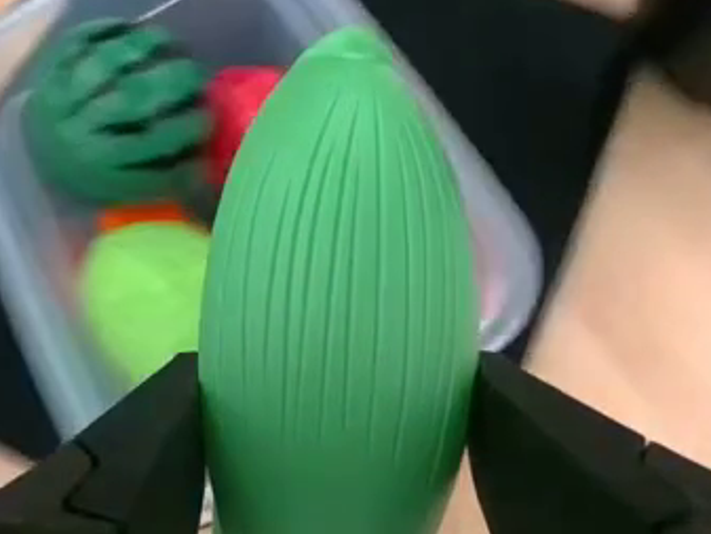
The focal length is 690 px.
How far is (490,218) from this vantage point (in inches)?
6.79

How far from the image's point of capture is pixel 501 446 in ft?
0.313

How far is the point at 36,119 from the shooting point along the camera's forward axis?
19.9 centimetres

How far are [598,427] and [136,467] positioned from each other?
0.172 ft

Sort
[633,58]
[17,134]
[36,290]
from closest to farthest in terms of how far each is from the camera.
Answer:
[36,290], [17,134], [633,58]

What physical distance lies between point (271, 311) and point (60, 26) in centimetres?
16.5

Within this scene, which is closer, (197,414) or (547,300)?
(197,414)

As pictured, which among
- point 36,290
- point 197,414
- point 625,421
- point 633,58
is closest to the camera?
point 197,414

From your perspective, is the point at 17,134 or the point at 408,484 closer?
the point at 408,484

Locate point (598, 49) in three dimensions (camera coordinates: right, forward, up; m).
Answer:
(0.090, 0.265, 0.081)

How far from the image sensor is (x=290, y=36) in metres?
0.228

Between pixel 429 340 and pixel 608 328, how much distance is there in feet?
0.592

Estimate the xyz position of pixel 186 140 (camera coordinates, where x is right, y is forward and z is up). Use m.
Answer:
(-0.052, 0.206, 0.039)

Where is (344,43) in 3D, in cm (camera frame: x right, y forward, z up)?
(-0.2, 10.4, 3.4)

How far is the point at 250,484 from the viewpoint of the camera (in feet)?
0.304

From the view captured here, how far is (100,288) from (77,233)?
0.032 meters

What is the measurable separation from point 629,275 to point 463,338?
0.183 meters

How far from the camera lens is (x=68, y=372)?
0.167m

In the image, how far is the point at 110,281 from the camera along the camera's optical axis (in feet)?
0.583

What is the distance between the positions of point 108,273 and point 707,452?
8.02 inches

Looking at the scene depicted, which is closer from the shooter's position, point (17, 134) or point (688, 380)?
point (17, 134)

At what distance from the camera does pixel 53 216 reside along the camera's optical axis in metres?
0.199

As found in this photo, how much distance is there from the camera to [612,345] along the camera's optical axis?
0.829 feet
